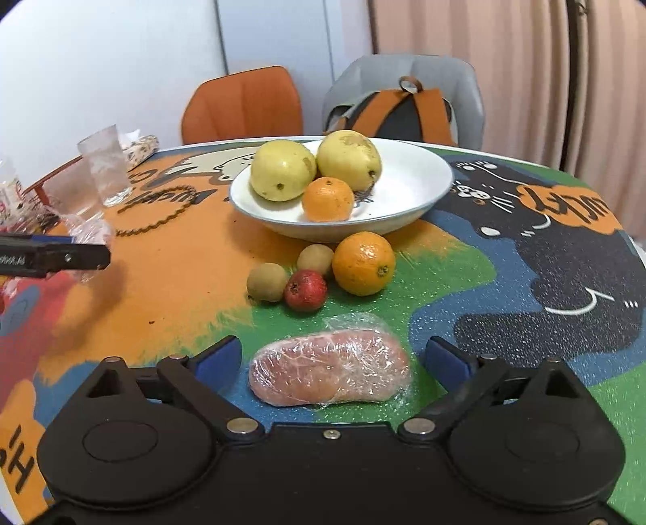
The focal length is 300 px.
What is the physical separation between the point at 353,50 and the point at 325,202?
108.0cm

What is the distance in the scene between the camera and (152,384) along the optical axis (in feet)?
0.251

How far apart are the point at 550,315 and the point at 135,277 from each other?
1.101ft

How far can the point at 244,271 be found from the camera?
0.743ft

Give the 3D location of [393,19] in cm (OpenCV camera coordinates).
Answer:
(29.7, -117.5, 105.7)

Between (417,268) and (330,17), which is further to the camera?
(330,17)

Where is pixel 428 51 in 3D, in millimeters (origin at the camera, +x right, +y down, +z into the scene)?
(464, -1021, 1113)

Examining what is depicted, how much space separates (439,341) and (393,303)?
0.068 meters

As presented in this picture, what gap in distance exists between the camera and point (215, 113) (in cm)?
100.2

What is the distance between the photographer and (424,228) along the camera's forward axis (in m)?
0.249

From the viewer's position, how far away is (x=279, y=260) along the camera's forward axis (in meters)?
0.233

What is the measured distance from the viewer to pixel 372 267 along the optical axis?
17.3 centimetres

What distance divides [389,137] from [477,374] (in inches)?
26.33

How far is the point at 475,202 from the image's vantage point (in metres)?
0.279

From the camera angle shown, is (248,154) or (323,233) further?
(248,154)

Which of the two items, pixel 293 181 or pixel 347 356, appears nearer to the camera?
pixel 347 356

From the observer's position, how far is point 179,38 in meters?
0.799

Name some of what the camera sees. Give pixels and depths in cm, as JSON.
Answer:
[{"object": "small red fruit", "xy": [306, 290], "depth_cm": 17.4}, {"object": "white bowl", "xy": [412, 182], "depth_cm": 28.2}, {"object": "small orange", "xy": [328, 199], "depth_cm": 23.2}]
